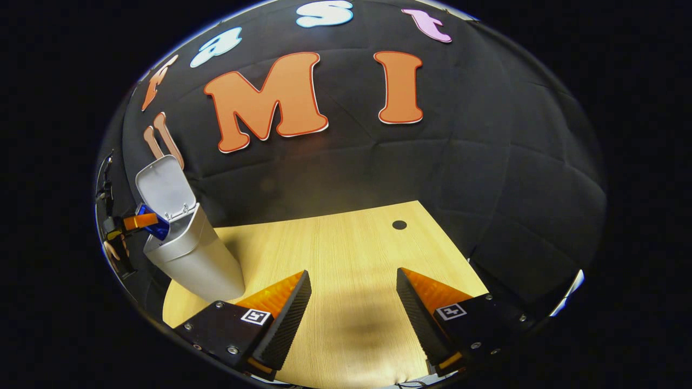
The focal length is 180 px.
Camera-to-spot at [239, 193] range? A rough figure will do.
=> The camera is 0.57 meters from the spot at [239, 193].
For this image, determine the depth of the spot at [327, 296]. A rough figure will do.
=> Looks like 0.40 meters.
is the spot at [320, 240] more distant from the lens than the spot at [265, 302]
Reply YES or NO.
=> YES.
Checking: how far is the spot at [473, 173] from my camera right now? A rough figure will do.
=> The spot at [473, 173] sits about 0.65 meters away.
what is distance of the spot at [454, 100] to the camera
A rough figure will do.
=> Its depth is about 0.46 meters.
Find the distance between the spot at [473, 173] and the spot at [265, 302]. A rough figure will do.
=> Roughly 0.88 meters.
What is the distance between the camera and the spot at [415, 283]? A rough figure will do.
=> Approximately 0.11 meters.
